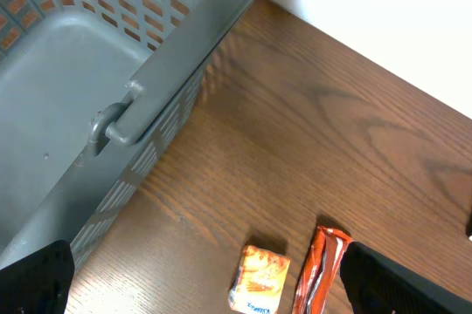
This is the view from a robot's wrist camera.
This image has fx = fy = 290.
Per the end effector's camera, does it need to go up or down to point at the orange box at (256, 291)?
Down.

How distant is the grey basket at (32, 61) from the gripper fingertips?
16.1 inches.

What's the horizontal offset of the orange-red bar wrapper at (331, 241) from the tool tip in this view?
Right by 6.2 inches.

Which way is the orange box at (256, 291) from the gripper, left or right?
Right.

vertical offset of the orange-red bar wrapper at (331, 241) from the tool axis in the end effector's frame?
Down by 6.9 inches.

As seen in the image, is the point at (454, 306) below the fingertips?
Yes.

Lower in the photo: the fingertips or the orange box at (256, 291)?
The orange box at (256, 291).

